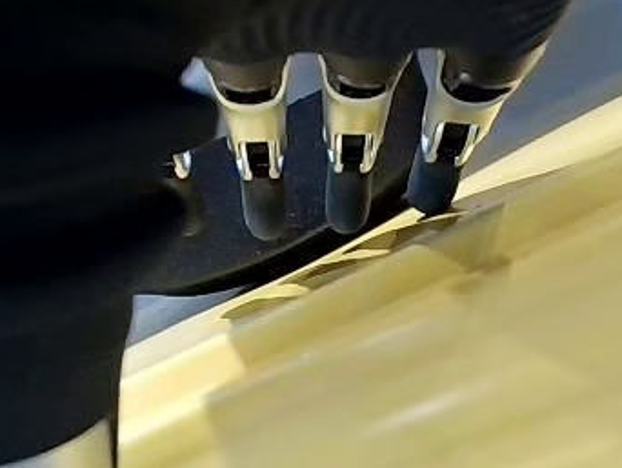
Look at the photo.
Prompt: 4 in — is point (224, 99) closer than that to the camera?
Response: no

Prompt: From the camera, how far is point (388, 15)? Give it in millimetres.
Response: Its depth is about 84 mm.

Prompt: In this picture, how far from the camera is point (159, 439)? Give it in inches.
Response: Around 4.4 in.

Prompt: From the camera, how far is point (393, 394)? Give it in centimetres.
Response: 10.7 cm, roughly.

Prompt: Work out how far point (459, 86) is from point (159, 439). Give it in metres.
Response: Best guess: 0.104 m.

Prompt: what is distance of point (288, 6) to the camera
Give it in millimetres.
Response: I'd say 76 mm.

